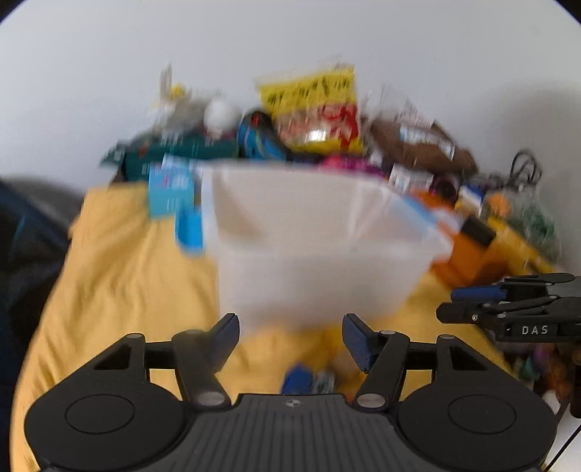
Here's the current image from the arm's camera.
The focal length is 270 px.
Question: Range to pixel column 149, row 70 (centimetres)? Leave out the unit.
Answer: 48.8

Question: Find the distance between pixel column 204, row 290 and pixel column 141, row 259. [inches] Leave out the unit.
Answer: 4.3

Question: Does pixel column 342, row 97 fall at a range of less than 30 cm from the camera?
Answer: No

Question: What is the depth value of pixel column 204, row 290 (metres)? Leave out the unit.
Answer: 0.311

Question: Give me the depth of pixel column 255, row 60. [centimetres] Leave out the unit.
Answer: 54.7

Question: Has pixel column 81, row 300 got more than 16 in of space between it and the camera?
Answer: No

